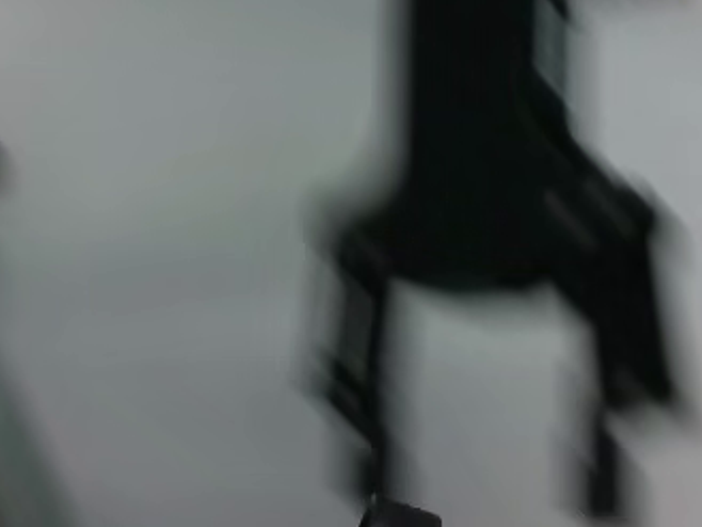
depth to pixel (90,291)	530 mm
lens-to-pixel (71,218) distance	557 mm
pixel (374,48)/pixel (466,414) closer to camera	Pixel (466,414)
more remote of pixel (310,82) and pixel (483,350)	Pixel (310,82)
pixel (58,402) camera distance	498 mm
